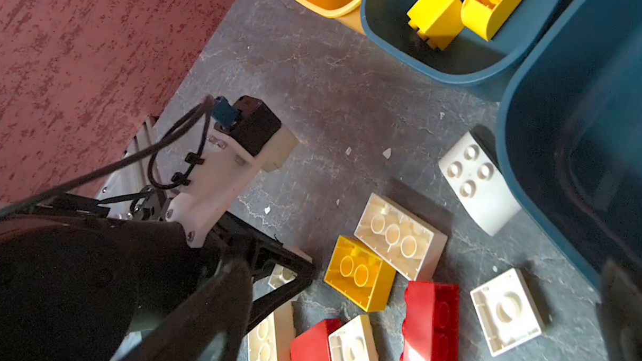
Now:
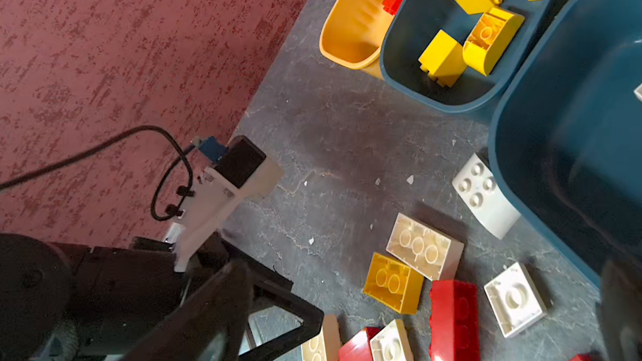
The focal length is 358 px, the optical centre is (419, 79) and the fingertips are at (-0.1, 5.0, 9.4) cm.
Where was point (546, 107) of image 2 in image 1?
[566, 86]
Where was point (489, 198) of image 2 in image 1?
[483, 188]
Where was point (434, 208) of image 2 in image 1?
[413, 189]
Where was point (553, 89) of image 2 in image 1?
[577, 65]
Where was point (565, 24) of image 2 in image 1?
out of view
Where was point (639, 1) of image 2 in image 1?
out of view
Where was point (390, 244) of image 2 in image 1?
[360, 228]
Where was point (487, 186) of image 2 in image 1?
[482, 174]
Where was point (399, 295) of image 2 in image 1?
[367, 289]
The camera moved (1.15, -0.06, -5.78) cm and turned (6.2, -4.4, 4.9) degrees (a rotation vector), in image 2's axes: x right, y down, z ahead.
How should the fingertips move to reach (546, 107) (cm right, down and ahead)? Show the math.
In image 1: (566, 86)
Lens distortion: small
Without the rotation = (566, 86) rotated by (-6.2, 4.4, -4.9) degrees = (602, 112)
Disparity in x = 602 - 546 = 56 px
Pixels from centre = 602 - 419 = 183 px
Depth = (focal length · move right - pixels from centre · move ahead) / disparity = (358 · 1.15 - 183 · (-5.78)) / 56 = (411.7 - (-1057.74)) / 56 = 1469.44 / 56 = 26.2 cm
Right of the camera = (x - centre x) · depth / focal length = (546 - 419) · 26.2 / 358 = 9.3 cm
Down from the camera = (y - centre y) · depth / focal length = (107 - 79) · 26.2 / 358 = 2.0 cm
From the fingertips = (right, down, depth) - fingertips = (9.3, 2.0, 26.2) - (-0.1, 5.0, 9.4) = (9.4, -3.0, 16.8) cm
Between the fingers? no
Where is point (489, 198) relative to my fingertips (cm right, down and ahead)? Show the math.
In image 1: (483, 188)
Lens distortion: small
Without the rotation = (483, 188) rotated by (-6.2, 4.4, -4.9) degrees = (526, 227)
Disparity in x = 526 - 489 = 37 px
Pixels from centre = 526 - 419 = 107 px
Depth = (focal length · move right - pixels from centre · move ahead) / disparity = (358 · 1.15 - 107 · (-5.78)) / 37 = (411.7 - (-618.46)) / 37 = 1030.16 / 37 = 27.8 cm
Right of the camera ≈ 5.4 cm
Down from the camera ≈ 8.7 cm
From the fingertips = (right, down, depth) - fingertips = (5.4, 8.7, 27.8) - (-0.1, 5.0, 9.4) = (5.5, 3.7, 18.4) cm
Between the fingers? no
